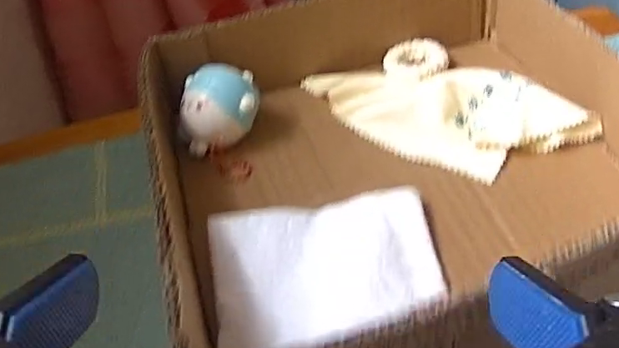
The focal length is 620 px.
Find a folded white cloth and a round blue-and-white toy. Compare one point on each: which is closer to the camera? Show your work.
Folded white cloth: pixel (325, 264), depth ~ 28.8 cm
Round blue-and-white toy: pixel (217, 104), depth ~ 35.8 cm
Depths: 28.8 < 35.8
Answer: folded white cloth
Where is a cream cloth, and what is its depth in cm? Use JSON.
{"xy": [468, 113], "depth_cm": 36.2}
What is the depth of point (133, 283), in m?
0.323
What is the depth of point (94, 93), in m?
0.825
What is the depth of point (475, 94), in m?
0.357
